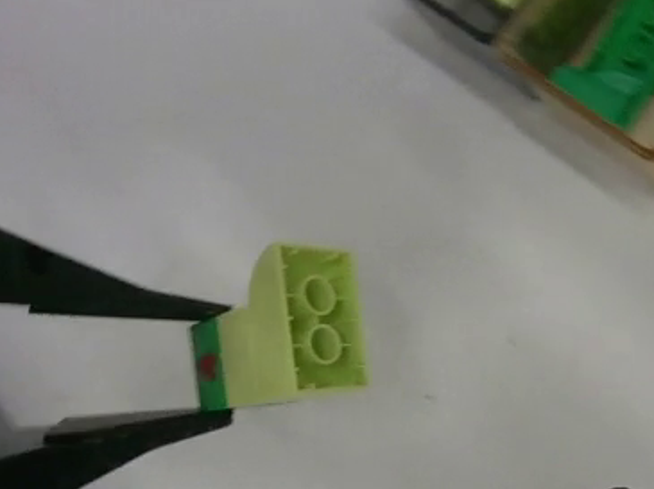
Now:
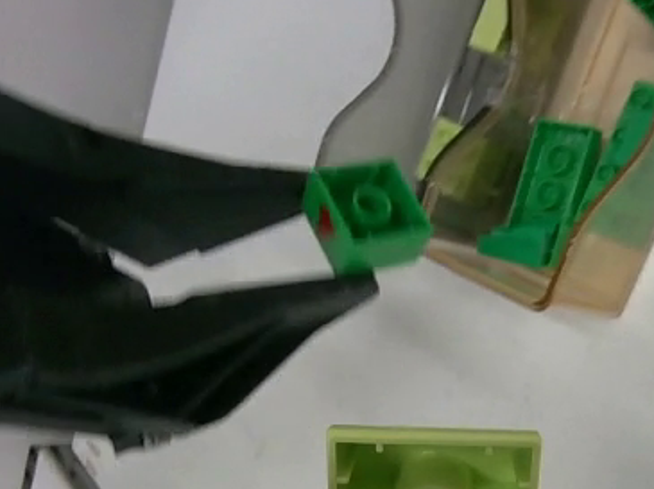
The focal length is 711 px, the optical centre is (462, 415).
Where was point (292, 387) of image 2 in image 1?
[231, 197]
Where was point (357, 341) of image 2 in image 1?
[335, 160]
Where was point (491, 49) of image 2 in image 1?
out of view
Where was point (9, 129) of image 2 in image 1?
moved
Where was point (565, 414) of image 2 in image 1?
[587, 293]
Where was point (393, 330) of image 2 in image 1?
[388, 158]
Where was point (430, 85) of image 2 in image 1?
out of view
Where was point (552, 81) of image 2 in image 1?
out of view
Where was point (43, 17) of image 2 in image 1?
out of view
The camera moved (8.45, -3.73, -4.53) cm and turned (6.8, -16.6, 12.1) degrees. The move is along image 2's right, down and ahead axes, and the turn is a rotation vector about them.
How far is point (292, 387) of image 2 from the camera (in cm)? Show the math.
Match in image 1: (231, 197)
Lens distortion: small
Without the rotation = (231, 197) rotated by (-6.8, 16.6, -12.1) degrees = (418, 323)
Parallax in x = 418 - 292 = 126 px
Pixels from centre = 418 - 462 = -44 px
Depth = (focal length * move right - pixels from centre * move ahead) / parallax = (711 * 8.45 - (-44) * (-4.53)) / 126 = (6007.95 - 199.32) / 126 = 5808.63 / 126 = 46.1 cm
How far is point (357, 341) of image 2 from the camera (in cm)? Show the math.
Match in image 1: (335, 160)
Lens distortion: small
Without the rotation = (335, 160) rotated by (-6.8, 16.6, -12.1) degrees = (503, 265)
Parallax in x = 503 - 357 = 146 px
Pixels from centre = 503 - 462 = 41 px
Depth = (focal length * move right - pixels from centre * move ahead) / parallax = (711 * 8.45 - 41 * (-4.53)) / 146 = (6007.95 - (-185.73)) / 146 = 6193.68 / 146 = 42.4 cm
